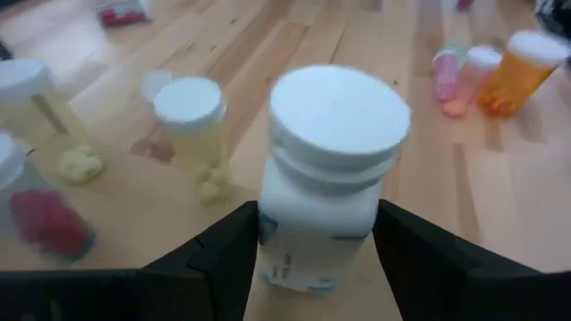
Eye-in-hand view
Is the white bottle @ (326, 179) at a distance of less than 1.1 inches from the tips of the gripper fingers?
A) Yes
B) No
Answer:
B
